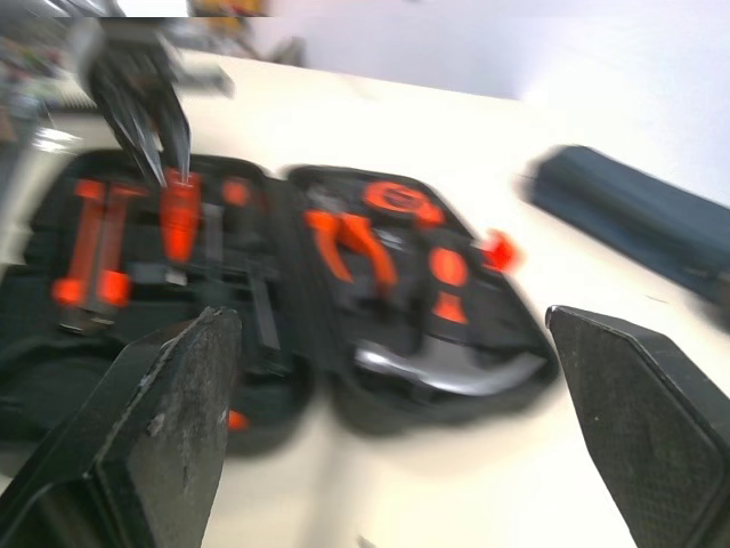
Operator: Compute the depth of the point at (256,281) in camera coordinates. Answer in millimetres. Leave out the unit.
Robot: 256
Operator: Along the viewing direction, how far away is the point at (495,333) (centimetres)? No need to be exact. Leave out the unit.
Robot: 26
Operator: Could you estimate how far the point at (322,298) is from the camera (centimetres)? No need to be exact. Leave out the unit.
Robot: 25
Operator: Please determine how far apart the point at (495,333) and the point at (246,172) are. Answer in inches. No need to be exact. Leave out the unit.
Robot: 9
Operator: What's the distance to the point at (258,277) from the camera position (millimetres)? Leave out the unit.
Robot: 258
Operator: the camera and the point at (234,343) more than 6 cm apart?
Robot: Yes
